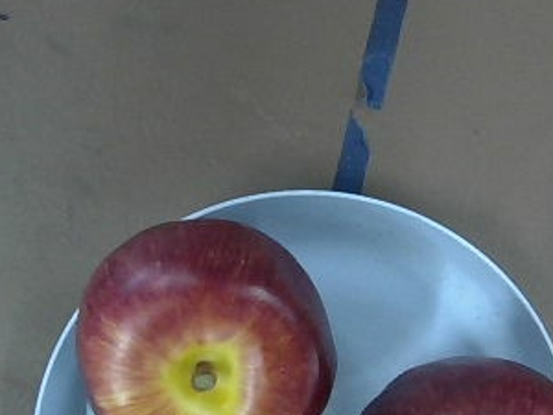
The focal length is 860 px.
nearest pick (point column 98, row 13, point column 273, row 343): Point column 273, row 343
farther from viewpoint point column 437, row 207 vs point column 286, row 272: Point column 437, row 207
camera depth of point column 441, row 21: 296 mm
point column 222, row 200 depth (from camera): 297 mm
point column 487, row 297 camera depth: 287 mm
